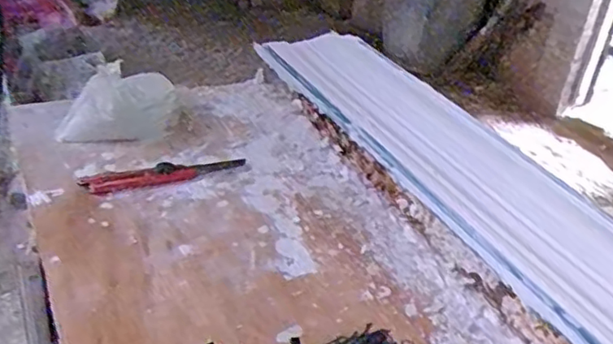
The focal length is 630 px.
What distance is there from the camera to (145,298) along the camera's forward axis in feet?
1.93

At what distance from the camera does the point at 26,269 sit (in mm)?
676

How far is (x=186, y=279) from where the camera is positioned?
614 mm

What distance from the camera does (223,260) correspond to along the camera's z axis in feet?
2.11

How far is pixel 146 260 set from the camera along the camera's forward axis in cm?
63.1

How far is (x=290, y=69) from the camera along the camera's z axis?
3.261 feet

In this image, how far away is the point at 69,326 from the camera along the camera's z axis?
0.56m

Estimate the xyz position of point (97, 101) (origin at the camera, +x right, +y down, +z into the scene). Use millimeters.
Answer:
(-269, -91, 807)

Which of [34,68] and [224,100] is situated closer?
[224,100]

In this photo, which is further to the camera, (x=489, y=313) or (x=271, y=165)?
(x=271, y=165)

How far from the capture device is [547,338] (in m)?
0.58

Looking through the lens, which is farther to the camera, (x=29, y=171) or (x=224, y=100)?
(x=224, y=100)

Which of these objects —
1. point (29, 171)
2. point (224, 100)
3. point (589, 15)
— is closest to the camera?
point (29, 171)

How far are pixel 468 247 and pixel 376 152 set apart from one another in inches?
7.05

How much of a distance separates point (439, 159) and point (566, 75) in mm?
2224

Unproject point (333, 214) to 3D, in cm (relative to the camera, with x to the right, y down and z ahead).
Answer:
(3.2, 5.0, 73.7)

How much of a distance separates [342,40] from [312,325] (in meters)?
0.57

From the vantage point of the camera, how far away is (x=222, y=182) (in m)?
0.77

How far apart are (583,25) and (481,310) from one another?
2.41 metres

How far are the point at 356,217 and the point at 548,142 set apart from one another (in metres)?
2.24

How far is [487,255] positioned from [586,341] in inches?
4.97

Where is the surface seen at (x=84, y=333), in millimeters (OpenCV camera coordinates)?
(-195, 142, 553)

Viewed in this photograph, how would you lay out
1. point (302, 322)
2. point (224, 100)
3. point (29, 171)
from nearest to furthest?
point (302, 322) < point (29, 171) < point (224, 100)
